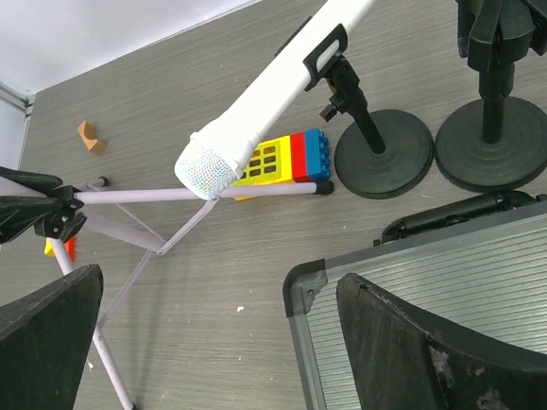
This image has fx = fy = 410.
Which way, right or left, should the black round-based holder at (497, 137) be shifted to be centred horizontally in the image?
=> Left.
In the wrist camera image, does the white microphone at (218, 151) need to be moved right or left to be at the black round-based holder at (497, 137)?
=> Right.
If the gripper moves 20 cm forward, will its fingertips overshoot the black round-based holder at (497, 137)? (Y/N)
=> N.
